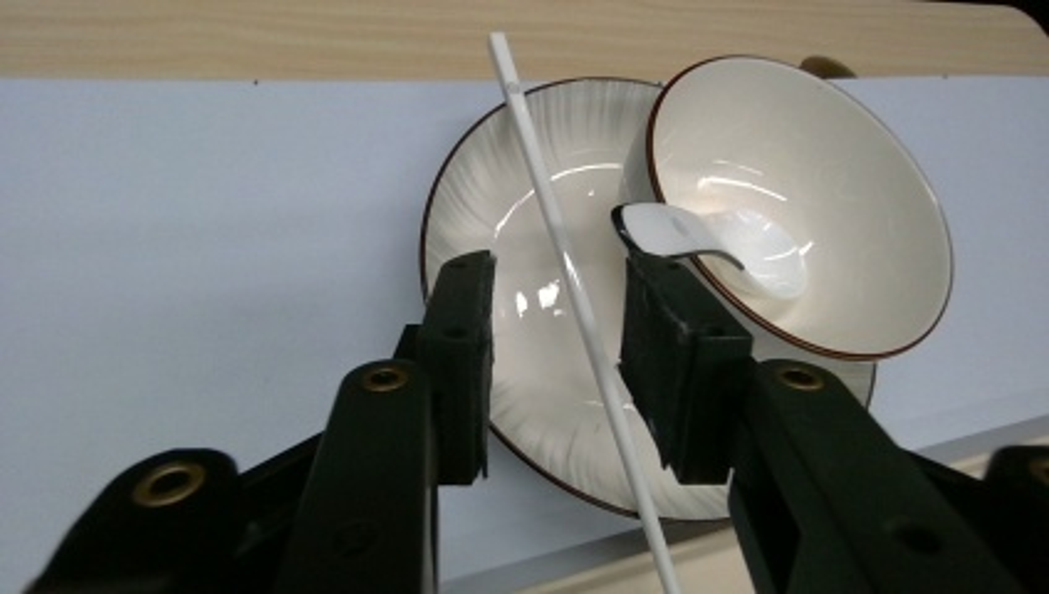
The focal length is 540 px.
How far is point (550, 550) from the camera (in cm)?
18.5
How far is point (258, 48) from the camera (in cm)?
26.5
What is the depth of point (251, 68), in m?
0.259
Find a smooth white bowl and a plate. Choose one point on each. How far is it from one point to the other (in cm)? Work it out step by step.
Smooth white bowl: pixel (758, 142), depth: about 21.6 cm
Plate: pixel (587, 110), depth: about 23.6 cm
Offset across the image: about 7.0 cm
Depth offset = 23.6 - 21.6 = 2.0 cm
Total distance = sqrt(offset across the image^2 + depth offset^2) = sqrt(7.0^2 + 2.0^2) = 7.3 cm
